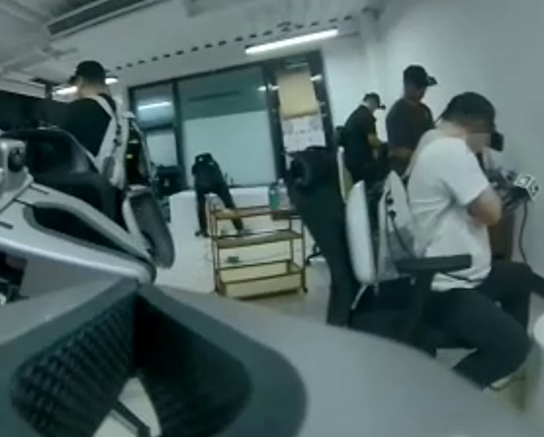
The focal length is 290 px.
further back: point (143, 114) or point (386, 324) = point (143, 114)
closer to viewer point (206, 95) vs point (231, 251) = point (231, 251)
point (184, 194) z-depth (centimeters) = 423
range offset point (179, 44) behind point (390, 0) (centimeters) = 51
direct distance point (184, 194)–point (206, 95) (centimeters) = 162
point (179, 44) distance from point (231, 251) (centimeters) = 301
